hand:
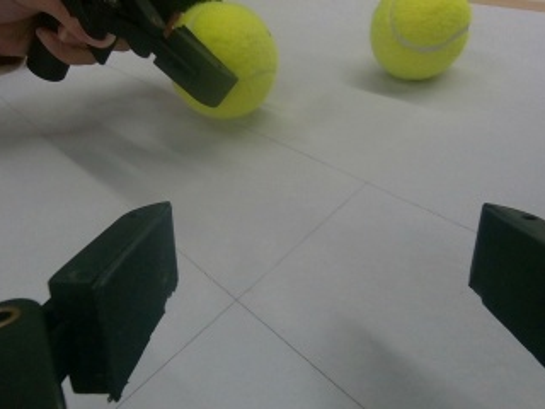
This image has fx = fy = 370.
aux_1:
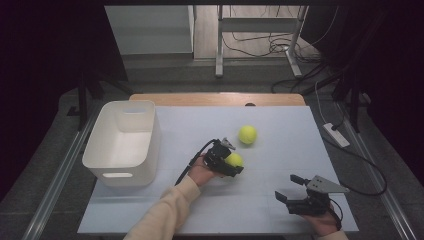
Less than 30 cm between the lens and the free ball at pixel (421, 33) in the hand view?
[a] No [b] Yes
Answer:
b
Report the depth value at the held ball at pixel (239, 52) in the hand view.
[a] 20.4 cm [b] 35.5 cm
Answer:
a
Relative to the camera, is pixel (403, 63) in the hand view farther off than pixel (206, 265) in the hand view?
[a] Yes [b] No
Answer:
a
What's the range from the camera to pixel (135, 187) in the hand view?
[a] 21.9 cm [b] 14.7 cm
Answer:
a
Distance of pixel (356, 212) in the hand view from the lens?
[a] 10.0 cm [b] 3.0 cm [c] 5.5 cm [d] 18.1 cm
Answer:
d
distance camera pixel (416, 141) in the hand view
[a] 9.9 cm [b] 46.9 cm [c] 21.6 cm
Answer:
c
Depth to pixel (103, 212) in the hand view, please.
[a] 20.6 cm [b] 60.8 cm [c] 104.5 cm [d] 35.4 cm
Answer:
a
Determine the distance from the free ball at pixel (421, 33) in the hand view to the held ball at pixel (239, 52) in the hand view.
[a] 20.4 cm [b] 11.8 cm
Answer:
b
